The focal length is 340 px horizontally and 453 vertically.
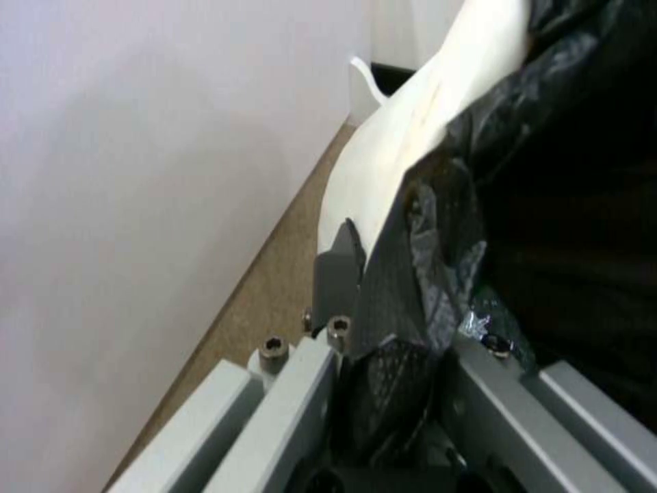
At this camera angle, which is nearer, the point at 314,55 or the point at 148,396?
the point at 148,396

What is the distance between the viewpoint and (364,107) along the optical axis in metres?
0.689

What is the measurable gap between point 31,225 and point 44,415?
5.04 inches

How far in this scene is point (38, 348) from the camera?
26.9cm

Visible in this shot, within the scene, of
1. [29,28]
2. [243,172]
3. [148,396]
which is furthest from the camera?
[243,172]

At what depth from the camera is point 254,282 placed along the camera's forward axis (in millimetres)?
517

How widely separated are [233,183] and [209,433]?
0.378m

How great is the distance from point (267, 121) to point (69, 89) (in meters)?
0.250

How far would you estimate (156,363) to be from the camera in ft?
1.265

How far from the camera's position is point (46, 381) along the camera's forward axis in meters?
0.281

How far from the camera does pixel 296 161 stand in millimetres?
563

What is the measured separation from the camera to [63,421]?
30.1 centimetres

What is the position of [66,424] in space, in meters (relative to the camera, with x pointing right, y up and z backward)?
(-0.239, -0.123, -0.304)

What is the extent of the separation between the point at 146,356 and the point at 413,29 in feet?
2.136

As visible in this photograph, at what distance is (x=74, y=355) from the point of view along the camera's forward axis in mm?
298

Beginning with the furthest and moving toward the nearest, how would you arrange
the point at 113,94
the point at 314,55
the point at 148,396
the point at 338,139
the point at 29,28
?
the point at 338,139 → the point at 314,55 → the point at 148,396 → the point at 113,94 → the point at 29,28

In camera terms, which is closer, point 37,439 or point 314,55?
point 37,439

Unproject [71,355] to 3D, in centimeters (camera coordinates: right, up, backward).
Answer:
(-22.8, -7.4, -29.5)

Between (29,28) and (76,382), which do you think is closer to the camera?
(29,28)

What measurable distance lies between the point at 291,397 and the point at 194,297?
365mm

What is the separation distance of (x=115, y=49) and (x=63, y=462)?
11.18 inches

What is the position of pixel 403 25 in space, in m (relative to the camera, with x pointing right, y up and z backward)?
(0.156, 0.341, -0.694)

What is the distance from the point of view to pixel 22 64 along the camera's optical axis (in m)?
0.224
